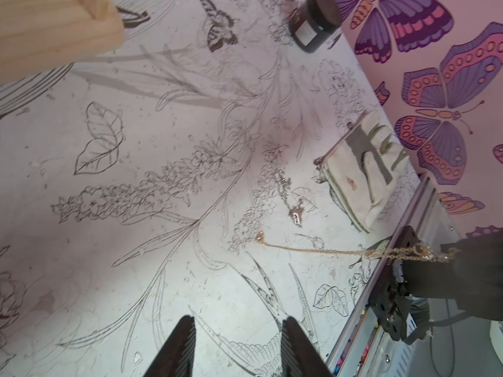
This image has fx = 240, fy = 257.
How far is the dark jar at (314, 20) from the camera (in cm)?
37.1
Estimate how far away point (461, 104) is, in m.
0.483
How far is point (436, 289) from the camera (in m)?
0.348
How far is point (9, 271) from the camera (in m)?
0.157
